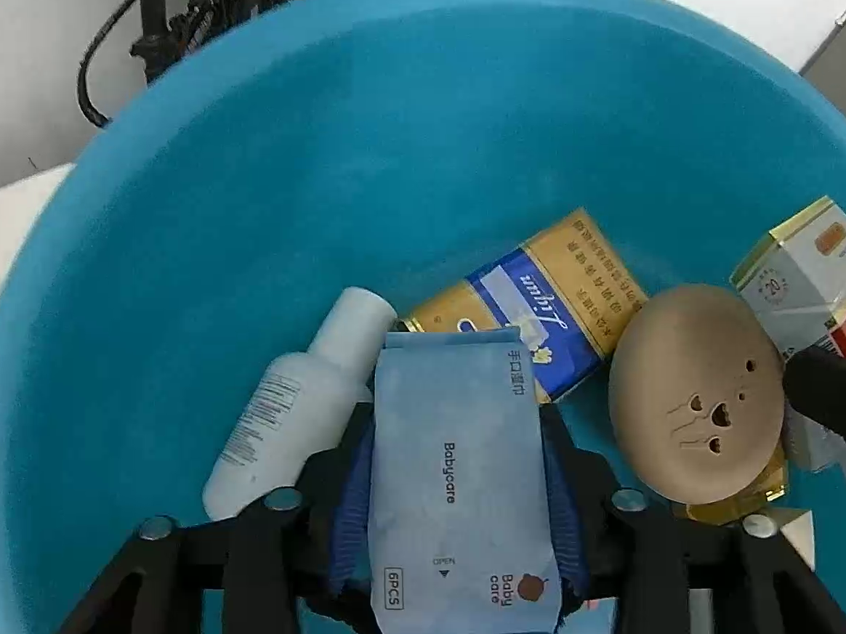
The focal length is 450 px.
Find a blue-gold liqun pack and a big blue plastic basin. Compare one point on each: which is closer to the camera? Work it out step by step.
Blue-gold liqun pack: pixel (564, 289), depth ≈ 15.7 cm
Big blue plastic basin: pixel (382, 135), depth ≈ 12.1 cm
Compare the depths: 12.1 < 15.7
Closer: big blue plastic basin
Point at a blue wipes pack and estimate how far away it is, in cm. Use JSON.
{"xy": [466, 584], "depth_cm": 8.6}
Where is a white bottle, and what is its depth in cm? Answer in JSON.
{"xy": [297, 413], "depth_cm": 11.7}
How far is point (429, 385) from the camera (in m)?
0.112
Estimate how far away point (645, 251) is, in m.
0.182
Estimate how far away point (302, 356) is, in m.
0.133
